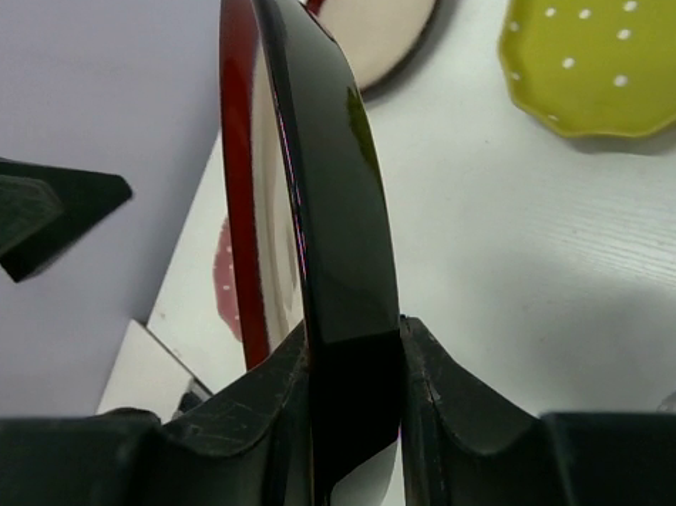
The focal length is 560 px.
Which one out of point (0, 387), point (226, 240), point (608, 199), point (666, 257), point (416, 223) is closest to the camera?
point (666, 257)

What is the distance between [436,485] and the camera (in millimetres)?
76

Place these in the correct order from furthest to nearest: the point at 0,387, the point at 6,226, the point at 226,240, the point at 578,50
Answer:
the point at 0,387
the point at 226,240
the point at 578,50
the point at 6,226

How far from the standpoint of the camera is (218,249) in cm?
65.5

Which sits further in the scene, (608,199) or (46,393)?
(46,393)

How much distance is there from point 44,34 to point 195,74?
178 mm

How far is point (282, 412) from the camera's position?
0.084 m

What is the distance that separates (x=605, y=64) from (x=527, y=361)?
0.205 meters

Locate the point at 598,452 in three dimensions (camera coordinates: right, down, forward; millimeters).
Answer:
(15, 12, 32)

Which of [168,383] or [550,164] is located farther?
[168,383]

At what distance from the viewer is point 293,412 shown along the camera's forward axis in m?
0.092

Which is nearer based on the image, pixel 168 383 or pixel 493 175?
pixel 493 175

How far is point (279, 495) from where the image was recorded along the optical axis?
0.080 metres

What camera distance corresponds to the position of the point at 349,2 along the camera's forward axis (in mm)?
587

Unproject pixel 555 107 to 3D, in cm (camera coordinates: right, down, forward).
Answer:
(15.2, -10.2, 38.3)

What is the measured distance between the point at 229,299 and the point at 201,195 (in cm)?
18.6

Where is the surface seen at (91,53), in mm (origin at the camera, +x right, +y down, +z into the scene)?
(-285, -232, 654)

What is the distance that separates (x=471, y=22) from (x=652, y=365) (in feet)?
1.026

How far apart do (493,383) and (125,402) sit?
524mm

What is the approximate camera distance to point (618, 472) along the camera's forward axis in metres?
0.030

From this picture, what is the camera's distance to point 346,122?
0.130m

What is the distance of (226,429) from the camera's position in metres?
0.075

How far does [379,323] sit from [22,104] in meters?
0.645
